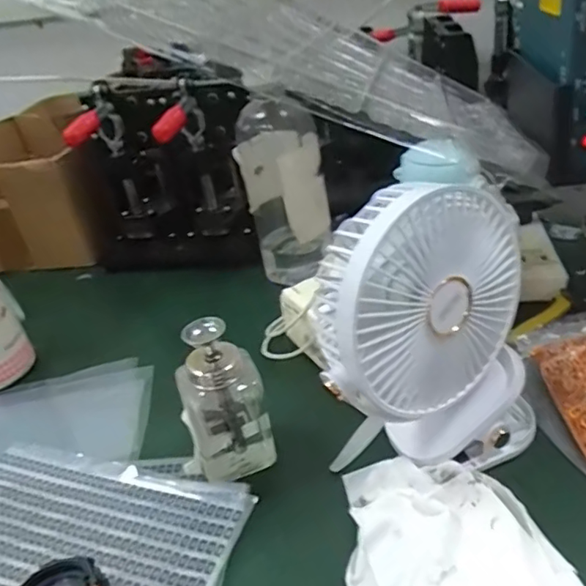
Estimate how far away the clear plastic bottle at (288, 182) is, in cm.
62.3
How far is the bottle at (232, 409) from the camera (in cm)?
39.6
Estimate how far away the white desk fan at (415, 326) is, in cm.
37.1
